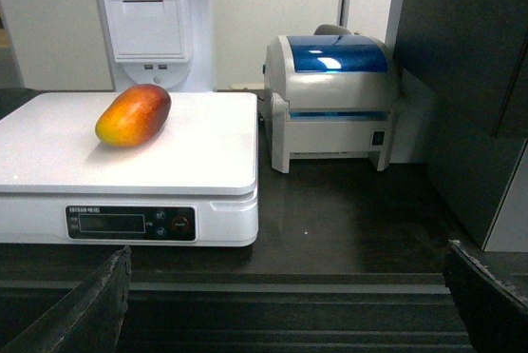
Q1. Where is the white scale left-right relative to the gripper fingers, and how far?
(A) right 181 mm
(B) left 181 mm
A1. (B)

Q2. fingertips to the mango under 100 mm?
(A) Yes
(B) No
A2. (B)

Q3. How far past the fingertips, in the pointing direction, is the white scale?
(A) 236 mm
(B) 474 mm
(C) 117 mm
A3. (A)

